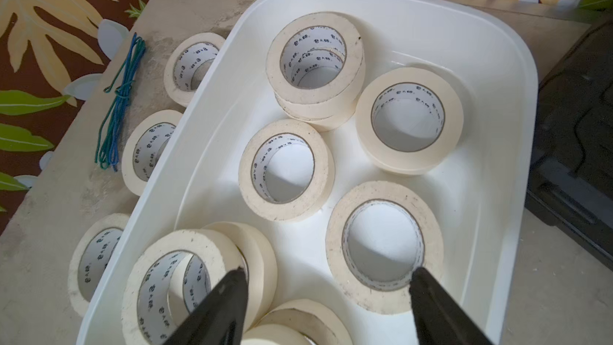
### Operator check: the top cream-beige masking tape roll at (192, 58) left or right of TCP?
left

### The top cream-beige masking tape roll at (192, 58): still ahead of the fingertips after they advance 82cm in the direction they face? Write 1 for yes and 0 for no.
0

